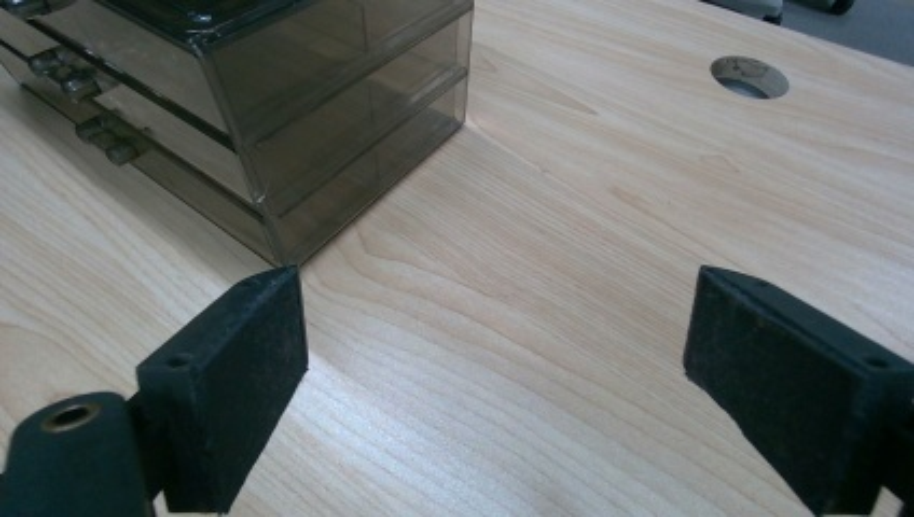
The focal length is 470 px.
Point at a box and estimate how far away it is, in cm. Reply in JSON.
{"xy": [268, 106], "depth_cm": 14.9}
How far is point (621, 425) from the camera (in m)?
0.170
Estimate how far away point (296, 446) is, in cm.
16.3
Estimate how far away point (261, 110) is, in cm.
14.7
